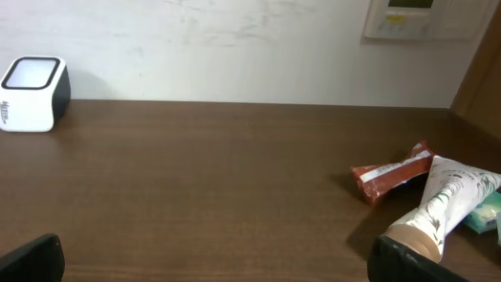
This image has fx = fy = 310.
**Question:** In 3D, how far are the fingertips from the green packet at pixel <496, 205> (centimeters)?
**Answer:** 39.6

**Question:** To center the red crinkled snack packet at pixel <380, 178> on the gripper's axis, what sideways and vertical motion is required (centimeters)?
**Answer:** right by 20.0, down by 13.0

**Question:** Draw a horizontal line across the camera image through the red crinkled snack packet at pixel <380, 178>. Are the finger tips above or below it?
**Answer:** below

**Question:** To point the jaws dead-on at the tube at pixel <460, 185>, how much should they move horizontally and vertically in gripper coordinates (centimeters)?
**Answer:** right by 25.8, down by 11.0

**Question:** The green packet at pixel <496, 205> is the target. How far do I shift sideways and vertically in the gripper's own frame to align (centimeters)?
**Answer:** right by 30.9, down by 13.7

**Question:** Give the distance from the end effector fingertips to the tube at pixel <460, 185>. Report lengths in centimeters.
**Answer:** 34.7

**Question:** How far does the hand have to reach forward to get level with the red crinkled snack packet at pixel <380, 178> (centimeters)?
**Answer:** 25.1

